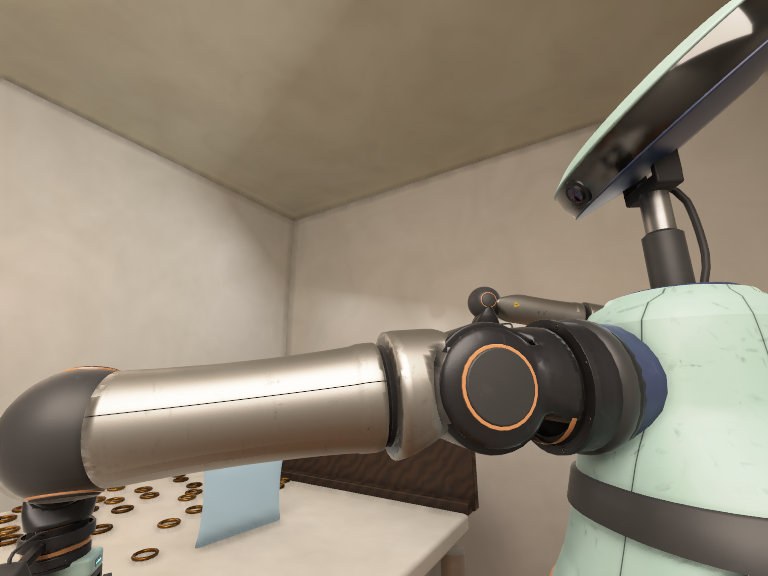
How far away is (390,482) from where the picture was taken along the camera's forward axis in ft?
4.109

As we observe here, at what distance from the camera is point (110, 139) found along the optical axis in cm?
186.6

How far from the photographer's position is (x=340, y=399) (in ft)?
0.806

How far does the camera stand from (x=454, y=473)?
1145 millimetres

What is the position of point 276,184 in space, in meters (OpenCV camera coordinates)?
(-0.718, -0.691, 2.392)

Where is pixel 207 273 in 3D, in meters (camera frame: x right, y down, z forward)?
(-1.099, -0.090, 2.229)

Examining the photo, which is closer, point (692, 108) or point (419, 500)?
point (692, 108)

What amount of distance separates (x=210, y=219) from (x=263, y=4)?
4.507 ft

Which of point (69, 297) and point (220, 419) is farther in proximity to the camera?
point (69, 297)

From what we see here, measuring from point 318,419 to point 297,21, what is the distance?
152.6cm

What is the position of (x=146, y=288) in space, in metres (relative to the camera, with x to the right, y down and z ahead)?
(-1.271, 0.003, 1.916)

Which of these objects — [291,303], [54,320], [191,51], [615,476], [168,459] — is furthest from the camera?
[291,303]

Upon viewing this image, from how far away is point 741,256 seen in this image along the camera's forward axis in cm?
144.2

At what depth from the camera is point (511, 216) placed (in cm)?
197.9

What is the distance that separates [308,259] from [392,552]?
217.6cm

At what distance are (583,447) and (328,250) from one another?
8.143ft

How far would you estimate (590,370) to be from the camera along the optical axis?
0.898 feet

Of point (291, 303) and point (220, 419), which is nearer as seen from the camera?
point (220, 419)

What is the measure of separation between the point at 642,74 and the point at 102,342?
273.9 centimetres

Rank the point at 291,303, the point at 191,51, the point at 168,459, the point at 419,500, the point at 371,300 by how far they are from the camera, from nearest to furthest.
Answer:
the point at 168,459 < the point at 419,500 < the point at 191,51 < the point at 371,300 < the point at 291,303

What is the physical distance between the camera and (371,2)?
48.90 inches

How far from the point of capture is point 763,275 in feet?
4.581

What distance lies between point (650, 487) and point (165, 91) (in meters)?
2.074
